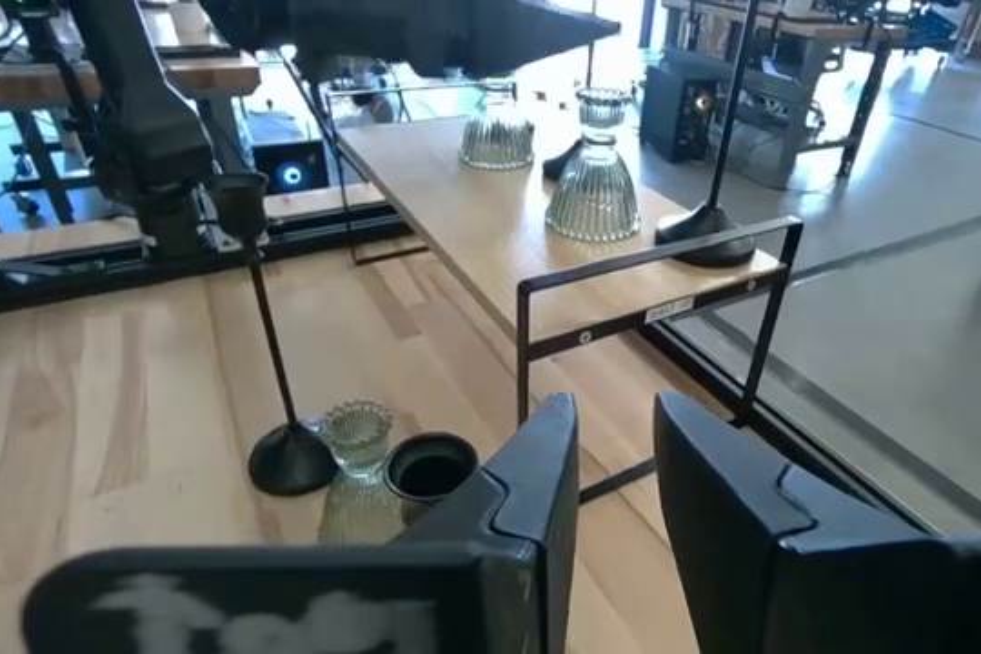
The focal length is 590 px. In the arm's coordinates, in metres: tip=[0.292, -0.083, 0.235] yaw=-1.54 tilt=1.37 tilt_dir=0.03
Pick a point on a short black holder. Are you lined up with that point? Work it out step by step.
Short black holder: at (289, 464)
Going straight down, the gripper lands: below the image
Error right in the image: about -0.198 m
Error up in the image: about 0.202 m
Image right, in the arm's axes = (cos(yaw), sin(yaw)) = (cos(-1.54), sin(-1.54)) = (0.031, -1.000)
Image up, in the arm's axes = (-sin(yaw), cos(yaw)) = (1.000, 0.031)
Move = error right * image right + error up * image up = -0.198 * (0.031, -1.000) + 0.202 * (1.000, 0.031) = (0.196, 0.204) m
New position = tip + move = (0.292, -0.083) + (0.196, 0.204) = (0.488, 0.121) m
Length of the move = sqrt(0.196^2 + 0.204^2) = 0.283 m
Lined up (within 0.02 m)? 0.283 >= 0.02, so no
